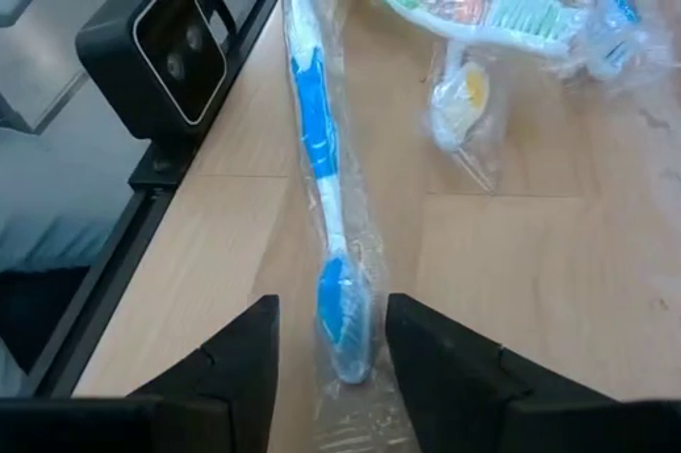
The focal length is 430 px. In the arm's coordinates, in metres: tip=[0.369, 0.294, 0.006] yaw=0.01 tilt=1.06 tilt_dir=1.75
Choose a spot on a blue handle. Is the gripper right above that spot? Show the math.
Blue handle: at (322, 146)
Where the gripper would land: (335, 317)
Error right in the picture ≈ 0.001 m
Error up in the picture ≈ 0.065 m
Picture right, in the arm's axes = (cos(yaw), sin(yaw)) = (cos(0.01), sin(0.01)) = (1.000, 0.010)
Picture up, in the arm's axes = (-sin(yaw), cos(yaw)) = (-0.010, 1.000)
Move = error right * picture right + error up * picture up = 0.001 * (1.000, 0.010) + 0.065 * (-0.010, 1.000) = (0.000, 0.065) m
New position = tip + move = (0.369, 0.294) + (0.000, 0.065) = (0.369, 0.359) m
Distance to move = sqrt(0.000^2 + 0.065^2) = 0.065 m
Lined up (within 0.02 m)? 0.065 >= 0.02, so no
